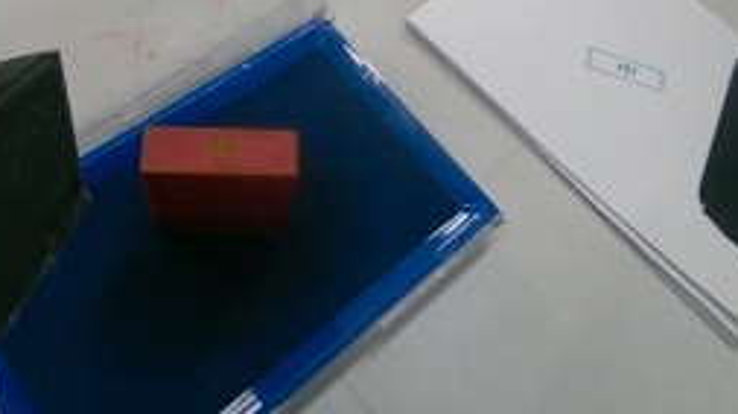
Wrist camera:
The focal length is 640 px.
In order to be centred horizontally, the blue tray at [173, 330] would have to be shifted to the right.
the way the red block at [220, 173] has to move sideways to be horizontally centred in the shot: right.
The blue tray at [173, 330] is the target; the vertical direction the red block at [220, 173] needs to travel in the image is down.
